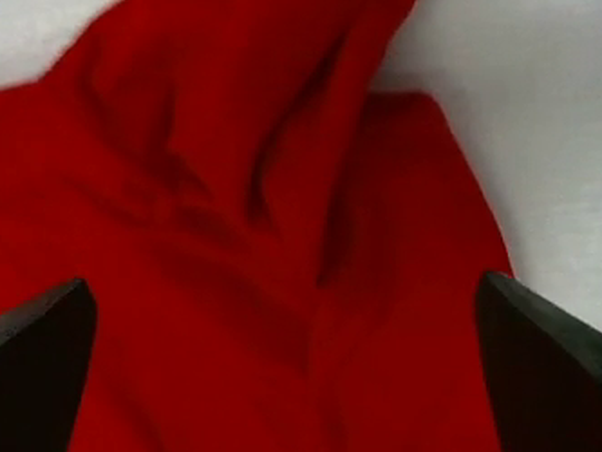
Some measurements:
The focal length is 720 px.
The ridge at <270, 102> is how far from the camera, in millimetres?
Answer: About 217 millimetres.
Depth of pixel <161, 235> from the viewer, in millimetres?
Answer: Pixel <161, 235> sits about 255 millimetres away.
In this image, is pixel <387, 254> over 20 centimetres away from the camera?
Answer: Yes
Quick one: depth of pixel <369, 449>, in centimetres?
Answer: It's 26.4 centimetres away.
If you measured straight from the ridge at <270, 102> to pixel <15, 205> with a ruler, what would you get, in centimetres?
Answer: Around 11.0 centimetres.
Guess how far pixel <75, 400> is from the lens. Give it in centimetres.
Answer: 13.9 centimetres, roughly.
